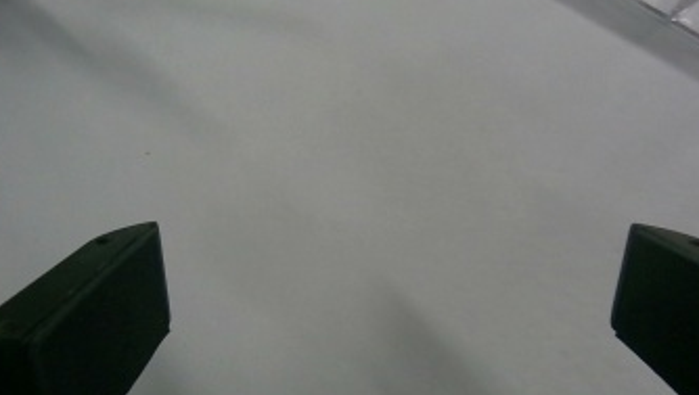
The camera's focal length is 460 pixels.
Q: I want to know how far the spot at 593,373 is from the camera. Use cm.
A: About 14.4 cm
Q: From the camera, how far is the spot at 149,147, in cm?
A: About 18.9 cm
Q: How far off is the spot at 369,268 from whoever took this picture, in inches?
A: About 6.4 in
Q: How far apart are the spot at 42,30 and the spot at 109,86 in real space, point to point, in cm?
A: About 5.6 cm
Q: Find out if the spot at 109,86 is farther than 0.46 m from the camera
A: Nope
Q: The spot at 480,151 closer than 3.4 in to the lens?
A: Nope
